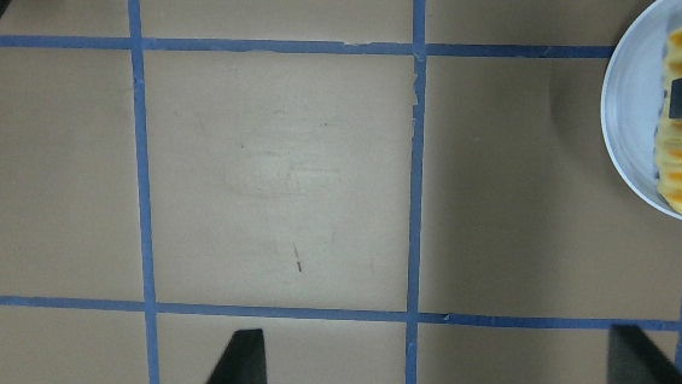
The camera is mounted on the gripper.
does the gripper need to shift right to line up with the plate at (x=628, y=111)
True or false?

true

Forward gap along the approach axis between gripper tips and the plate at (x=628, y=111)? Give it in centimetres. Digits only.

30.8

